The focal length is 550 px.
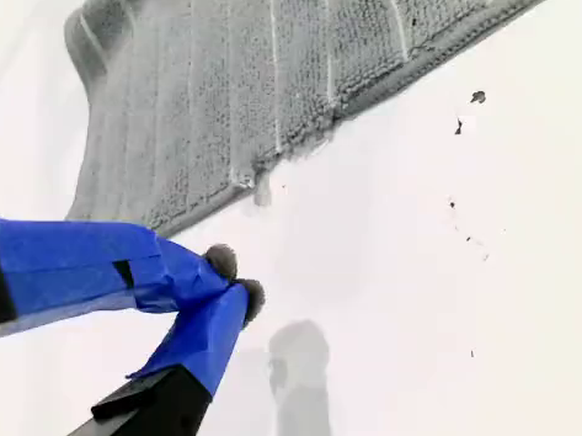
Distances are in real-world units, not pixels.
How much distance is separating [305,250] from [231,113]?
0.248 feet

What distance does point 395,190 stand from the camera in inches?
6.07

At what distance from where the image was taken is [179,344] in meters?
0.11

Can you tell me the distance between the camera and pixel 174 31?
283mm

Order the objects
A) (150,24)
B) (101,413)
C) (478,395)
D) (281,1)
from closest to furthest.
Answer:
1. (101,413)
2. (478,395)
3. (281,1)
4. (150,24)

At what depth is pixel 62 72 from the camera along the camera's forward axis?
408 mm

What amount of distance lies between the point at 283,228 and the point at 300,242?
0.01 metres

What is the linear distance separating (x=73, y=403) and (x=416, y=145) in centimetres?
17.7

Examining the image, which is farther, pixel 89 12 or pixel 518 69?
pixel 89 12

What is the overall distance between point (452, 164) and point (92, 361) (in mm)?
169

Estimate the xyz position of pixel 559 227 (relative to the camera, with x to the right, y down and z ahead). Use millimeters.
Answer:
(58, 2, 121)

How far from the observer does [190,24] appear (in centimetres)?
27.2

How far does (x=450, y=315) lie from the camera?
0.13 m

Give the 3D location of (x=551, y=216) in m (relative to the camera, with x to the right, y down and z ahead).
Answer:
(0.057, 0.000, 0.122)

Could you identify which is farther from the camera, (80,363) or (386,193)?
(80,363)

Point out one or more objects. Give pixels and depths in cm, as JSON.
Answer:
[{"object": "towel", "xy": [256, 49], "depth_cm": 22.3}]

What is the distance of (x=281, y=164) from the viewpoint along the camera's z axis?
0.19 m

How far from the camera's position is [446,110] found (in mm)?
151
